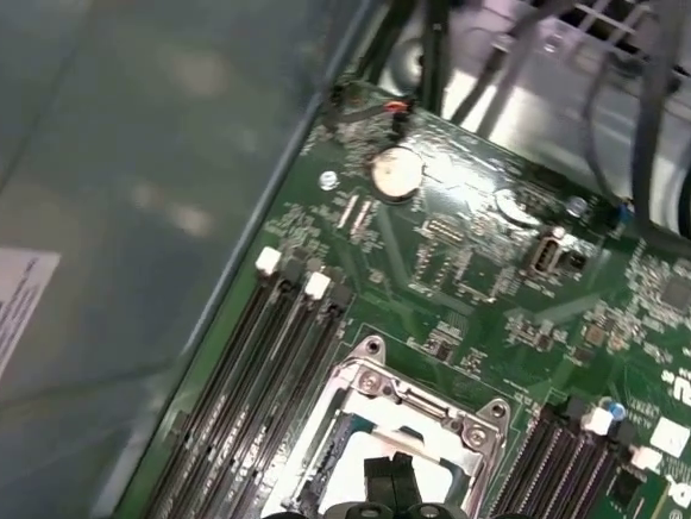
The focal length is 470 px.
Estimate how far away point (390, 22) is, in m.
0.210
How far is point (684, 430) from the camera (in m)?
0.186
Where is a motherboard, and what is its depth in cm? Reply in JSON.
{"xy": [439, 302], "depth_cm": 19.0}
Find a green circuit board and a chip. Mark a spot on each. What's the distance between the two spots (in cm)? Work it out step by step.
Green circuit board: at (614, 324), depth ~ 18.8 cm
Chip: at (679, 291), depth ~ 18.9 cm
Offset in the image plane ~ 3.0 cm
Depth offset = 18.9 - 18.8 = 0.1 cm
Straight-line distance = sqrt(offset in the image plane**2 + depth offset**2) = sqrt(3.0**2 + 0.1**2) = 3.0 cm
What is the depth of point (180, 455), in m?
0.189
